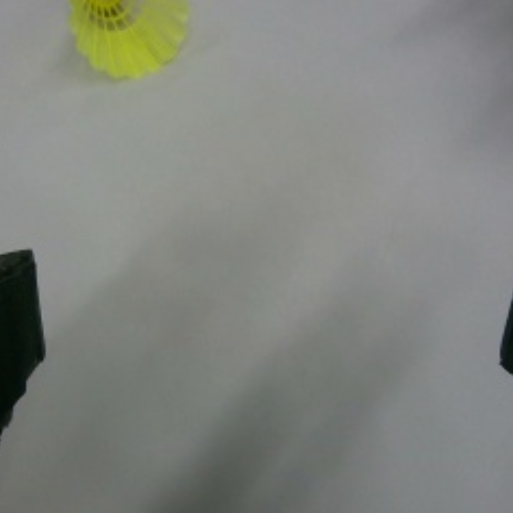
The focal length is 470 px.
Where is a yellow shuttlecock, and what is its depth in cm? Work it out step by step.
Position in the image: (127, 22)
Edge pixels: (74, 34), (183, 34)
Size in pixels = 183 - 74 = 109 px
Actual size ≈ 6.0 cm
Depth = focal length · actual size / size in pixels = 470 · 6.0 / 109 = 25.9 cm
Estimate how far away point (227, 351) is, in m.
0.204
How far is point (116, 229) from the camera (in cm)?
22.9
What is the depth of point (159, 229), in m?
0.229
